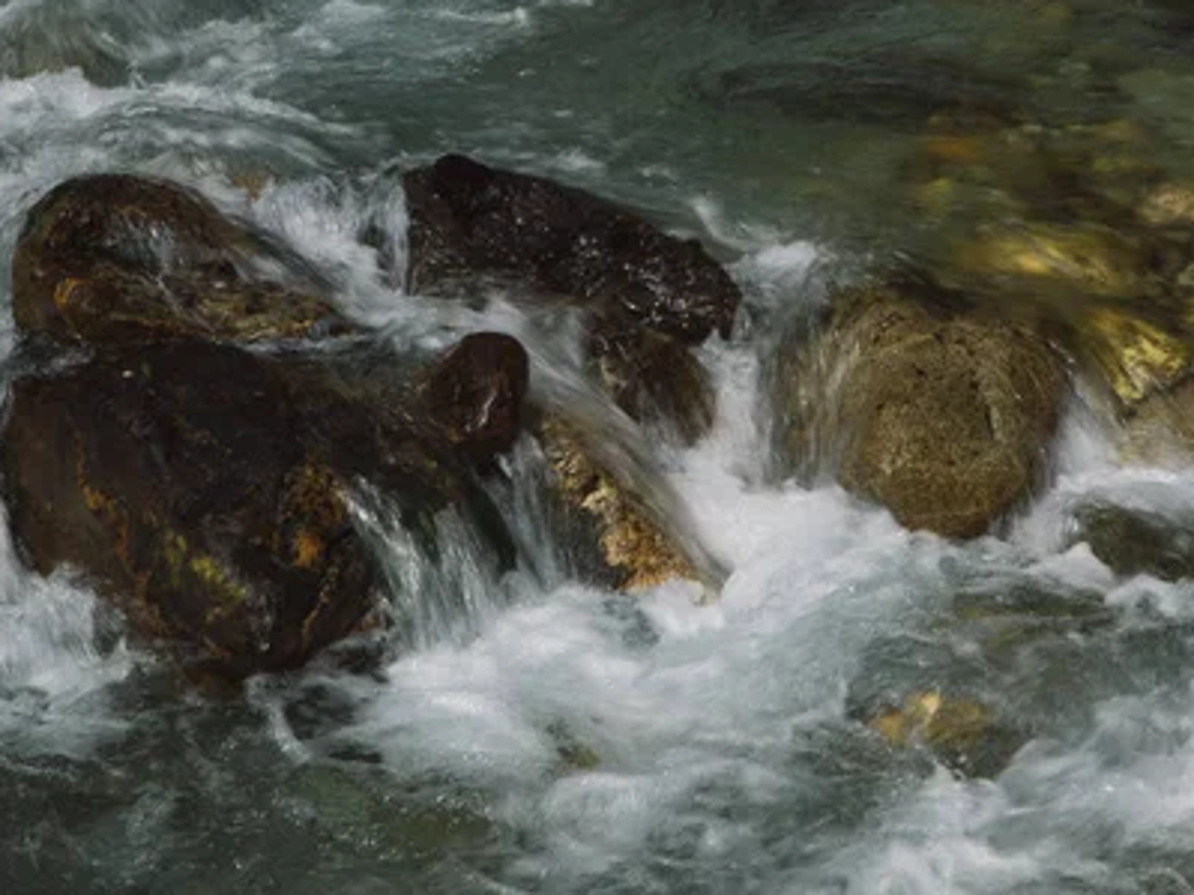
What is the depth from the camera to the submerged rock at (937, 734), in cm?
531.2
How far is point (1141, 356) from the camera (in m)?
6.559
